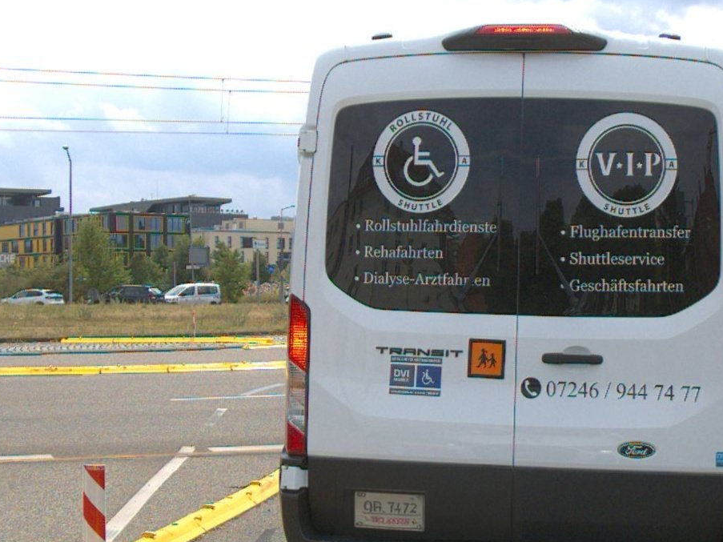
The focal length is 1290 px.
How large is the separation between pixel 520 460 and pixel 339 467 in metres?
0.74

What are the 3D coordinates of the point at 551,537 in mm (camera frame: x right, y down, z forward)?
(733, 981, 4965)

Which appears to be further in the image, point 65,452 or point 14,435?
point 14,435

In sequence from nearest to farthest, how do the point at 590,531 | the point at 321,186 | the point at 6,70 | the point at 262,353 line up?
the point at 590,531, the point at 321,186, the point at 6,70, the point at 262,353

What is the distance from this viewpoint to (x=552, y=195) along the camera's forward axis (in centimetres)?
495

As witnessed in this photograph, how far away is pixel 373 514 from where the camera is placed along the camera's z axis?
16.9 feet

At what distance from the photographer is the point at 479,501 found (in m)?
5.07

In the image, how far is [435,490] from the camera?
5.15 m

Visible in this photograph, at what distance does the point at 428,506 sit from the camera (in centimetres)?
511

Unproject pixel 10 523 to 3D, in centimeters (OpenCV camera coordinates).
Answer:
(-216, 148, 797)

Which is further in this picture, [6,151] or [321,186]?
[6,151]

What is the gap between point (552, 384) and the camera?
5020mm

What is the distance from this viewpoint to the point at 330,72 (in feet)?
17.6

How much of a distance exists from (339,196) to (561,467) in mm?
1373

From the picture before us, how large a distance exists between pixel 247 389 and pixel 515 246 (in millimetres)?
12266

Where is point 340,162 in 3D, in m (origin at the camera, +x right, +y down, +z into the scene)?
(-0.08, -0.43, 5.33)

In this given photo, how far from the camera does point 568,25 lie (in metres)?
5.05

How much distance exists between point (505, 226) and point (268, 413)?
953cm

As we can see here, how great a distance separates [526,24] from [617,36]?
360mm

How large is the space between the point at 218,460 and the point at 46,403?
504 centimetres

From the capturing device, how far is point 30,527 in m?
7.90

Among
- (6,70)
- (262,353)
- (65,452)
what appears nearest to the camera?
(6,70)

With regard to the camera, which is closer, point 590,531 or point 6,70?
point 590,531
